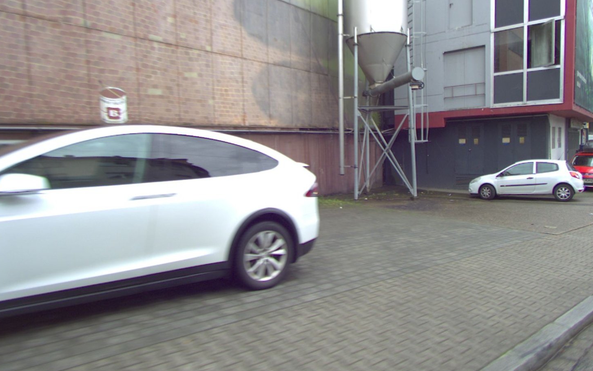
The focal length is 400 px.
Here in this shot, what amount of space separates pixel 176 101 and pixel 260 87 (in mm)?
3513

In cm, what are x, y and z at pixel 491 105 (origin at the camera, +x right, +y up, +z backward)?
(831, 329, -1694)

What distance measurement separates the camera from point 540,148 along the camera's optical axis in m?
16.8

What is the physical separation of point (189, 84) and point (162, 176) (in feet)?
29.8

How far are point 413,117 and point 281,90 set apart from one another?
5.33 metres

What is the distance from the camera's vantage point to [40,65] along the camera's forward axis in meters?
9.15

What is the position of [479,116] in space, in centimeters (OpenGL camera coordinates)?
(834, 302, -1811)

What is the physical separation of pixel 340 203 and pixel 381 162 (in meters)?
4.40

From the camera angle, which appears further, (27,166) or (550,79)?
(550,79)

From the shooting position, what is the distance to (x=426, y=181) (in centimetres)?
2024

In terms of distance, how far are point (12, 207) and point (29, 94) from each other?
7428 millimetres

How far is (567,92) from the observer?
15.2 meters

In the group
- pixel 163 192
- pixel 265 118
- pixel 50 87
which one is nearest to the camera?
pixel 163 192

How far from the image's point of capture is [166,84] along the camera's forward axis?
38.0 ft

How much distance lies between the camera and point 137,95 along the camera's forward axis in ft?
35.7

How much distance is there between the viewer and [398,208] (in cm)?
1239

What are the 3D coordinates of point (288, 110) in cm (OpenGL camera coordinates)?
(-32, 277, -1550)

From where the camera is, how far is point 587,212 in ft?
36.8

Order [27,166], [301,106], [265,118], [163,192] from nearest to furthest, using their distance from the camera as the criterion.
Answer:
[27,166]
[163,192]
[265,118]
[301,106]

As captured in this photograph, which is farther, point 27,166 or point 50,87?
point 50,87

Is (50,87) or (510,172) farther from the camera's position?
(510,172)

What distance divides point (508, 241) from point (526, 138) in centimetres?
1218

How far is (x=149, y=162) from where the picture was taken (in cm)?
367
